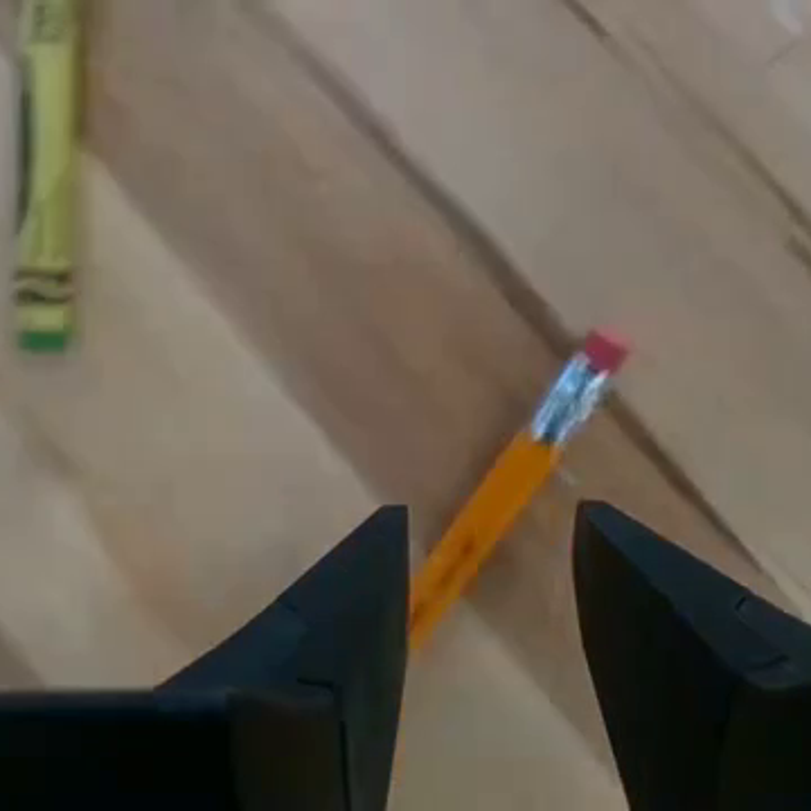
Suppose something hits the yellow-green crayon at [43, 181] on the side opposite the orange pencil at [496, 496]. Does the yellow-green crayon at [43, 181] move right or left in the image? Right
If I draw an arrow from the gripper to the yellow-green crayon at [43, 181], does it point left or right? Left
